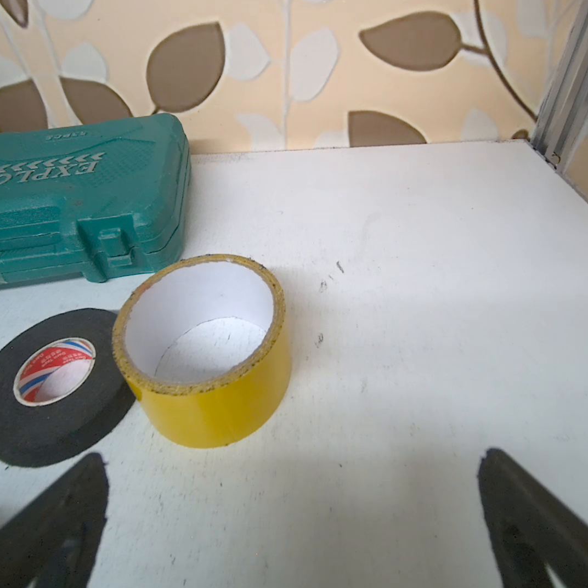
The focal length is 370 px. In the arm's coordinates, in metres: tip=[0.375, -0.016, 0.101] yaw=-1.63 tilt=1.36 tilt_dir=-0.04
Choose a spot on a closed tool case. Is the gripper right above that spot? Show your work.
Closed tool case: pixel (6, 221)
Where the gripper would land: (300, 585)
Gap right in the picture ≈ -0.224 m
Gap up in the picture ≈ 0.200 m
Picture right, in the arm's axes = (cos(yaw), sin(yaw)) = (cos(-1.63), sin(-1.63)) = (-0.059, -0.998)
Picture up, in the arm's axes = (-sin(yaw), cos(yaw)) = (0.998, -0.059)
Move = gap right × picture right + gap up × picture up = -0.224 × (-0.059, -0.998) + 0.200 × (0.998, -0.059) = (0.213, 0.212) m
Target = tip + move = (0.375, -0.016) + (0.213, 0.212) = (0.588, 0.196) m
Distance to move = √(0.213² + 0.212²) = 0.301 m
Lined up (within 0.02 m)? 0.301 ≥ 0.02, so no
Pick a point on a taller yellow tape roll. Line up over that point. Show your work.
Taller yellow tape roll: pixel (207, 365)
Where the gripper would land: (300, 585)
Gap right in the picture ≈ -0.056 m
Gap up in the picture ≈ 0.101 m
Picture right, in the arm's axes = (cos(yaw), sin(yaw)) = (cos(-1.63), sin(-1.63)) = (-0.059, -0.998)
Picture up, in the arm's axes = (-sin(yaw), cos(yaw)) = (0.998, -0.059)
Move = gap right × picture right + gap up × picture up = -0.056 × (-0.059, -0.998) + 0.101 × (0.998, -0.059) = (0.104, 0.050) m
Target = tip + move = (0.375, -0.016) + (0.104, 0.050) = (0.479, 0.034) m
Distance to move = √(0.104² + 0.050²) = 0.115 m
Already lined up (within 0.02 m)? 0.115 ≥ 0.02, so no
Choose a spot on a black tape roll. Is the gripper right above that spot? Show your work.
Black tape roll: pixel (51, 386)
Where the gripper would land: (300, 585)
Gap right in the picture ≈ -0.140 m
Gap up in the picture ≈ 0.081 m
Picture right, in the arm's axes = (cos(yaw), sin(yaw)) = (cos(-1.63), sin(-1.63)) = (-0.059, -0.998)
Picture up, in the arm's axes = (-sin(yaw), cos(yaw)) = (0.998, -0.059)
Move = gap right × picture right + gap up × picture up = -0.140 × (-0.059, -0.998) + 0.081 × (0.998, -0.059) = (0.089, 0.135) m
Target = tip + move = (0.375, -0.016) + (0.089, 0.135) = (0.464, 0.119) m
Distance to move = √(0.089² + 0.135²) = 0.162 m
Lined up (within 0.02 m)? 0.162 ≥ 0.02, so no
